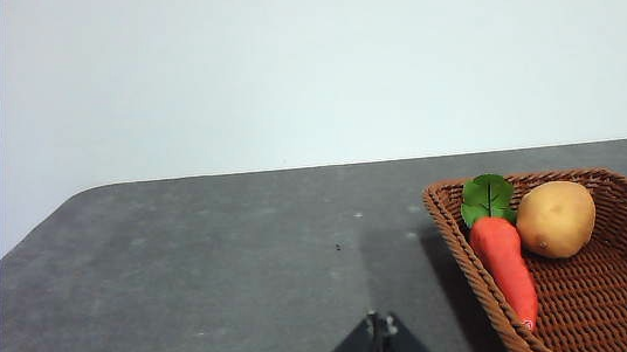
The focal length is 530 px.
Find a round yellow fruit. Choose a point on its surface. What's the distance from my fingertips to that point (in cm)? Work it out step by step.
Where the fingertips would meet: pixel (380, 330), depth ≈ 13.3 cm
Round yellow fruit: pixel (557, 211), depth ≈ 44.0 cm
Ahead = object depth - fingertip depth = 44.0 - 13.3 = 30.7 cm
Right of the fingertips ≈ 14.6 cm
Down from the fingertips ≈ -3.7 cm
Total distance = sqrt(ahead^2 + right^2 + down^2) = sqrt(30.7^2 + 14.6^2 + (-3.7)^2) = 34.2 cm
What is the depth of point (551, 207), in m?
0.444
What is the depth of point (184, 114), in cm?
73.0
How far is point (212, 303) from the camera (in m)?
0.446
